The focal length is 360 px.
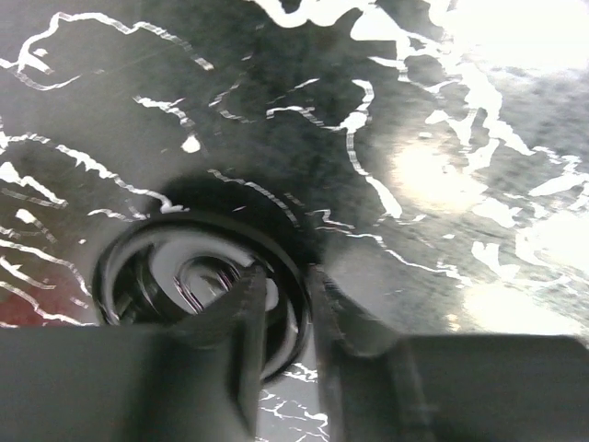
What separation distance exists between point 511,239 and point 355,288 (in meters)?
0.063

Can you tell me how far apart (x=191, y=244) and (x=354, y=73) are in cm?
9.5

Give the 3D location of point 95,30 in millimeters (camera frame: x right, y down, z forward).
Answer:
(-63, -61, 112)

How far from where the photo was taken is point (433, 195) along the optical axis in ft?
0.417

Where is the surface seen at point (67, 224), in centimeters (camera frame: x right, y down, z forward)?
(-10.0, 0.0, 15.6)

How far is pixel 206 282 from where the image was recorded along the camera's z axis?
16.7 cm

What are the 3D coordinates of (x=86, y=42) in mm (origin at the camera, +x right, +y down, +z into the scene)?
(-67, -58, 114)

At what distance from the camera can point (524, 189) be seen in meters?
0.121

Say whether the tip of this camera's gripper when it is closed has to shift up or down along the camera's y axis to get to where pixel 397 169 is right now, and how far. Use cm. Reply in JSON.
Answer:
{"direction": "up", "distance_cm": 3.8}

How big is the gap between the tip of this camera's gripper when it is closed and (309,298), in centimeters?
1.8

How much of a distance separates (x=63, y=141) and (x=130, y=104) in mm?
34

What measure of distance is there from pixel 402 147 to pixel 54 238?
15.5cm

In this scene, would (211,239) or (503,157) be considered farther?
(211,239)

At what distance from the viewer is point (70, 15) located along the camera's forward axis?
110 mm

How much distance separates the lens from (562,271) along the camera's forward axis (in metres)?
0.137

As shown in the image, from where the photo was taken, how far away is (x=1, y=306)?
19.5 cm

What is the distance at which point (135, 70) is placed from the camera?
0.117m

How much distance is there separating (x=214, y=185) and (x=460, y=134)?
0.287 ft

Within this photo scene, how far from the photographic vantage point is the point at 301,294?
6.15 inches

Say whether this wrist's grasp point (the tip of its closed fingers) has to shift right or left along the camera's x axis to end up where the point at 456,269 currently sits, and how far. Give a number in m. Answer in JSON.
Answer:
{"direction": "right", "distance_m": 0.066}

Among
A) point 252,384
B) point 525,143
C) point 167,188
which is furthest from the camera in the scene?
point 167,188

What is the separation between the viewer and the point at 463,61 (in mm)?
103

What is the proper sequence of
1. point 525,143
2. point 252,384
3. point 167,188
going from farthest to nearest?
point 167,188, point 525,143, point 252,384

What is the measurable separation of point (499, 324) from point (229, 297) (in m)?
0.123

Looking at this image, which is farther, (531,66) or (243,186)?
(243,186)

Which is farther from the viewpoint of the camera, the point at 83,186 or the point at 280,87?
the point at 83,186

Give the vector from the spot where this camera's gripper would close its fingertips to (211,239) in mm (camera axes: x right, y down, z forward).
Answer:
(-33, -13, 0)
